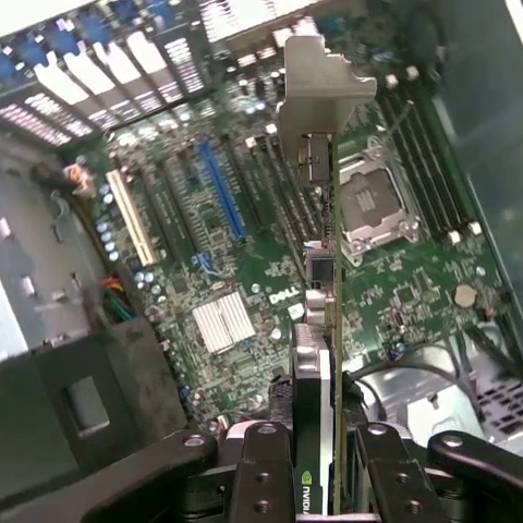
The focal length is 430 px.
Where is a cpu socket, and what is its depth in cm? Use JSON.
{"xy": [379, 217], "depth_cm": 38.4}
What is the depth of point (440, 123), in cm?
38.7
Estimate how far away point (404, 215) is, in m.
0.383
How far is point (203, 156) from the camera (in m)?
0.379
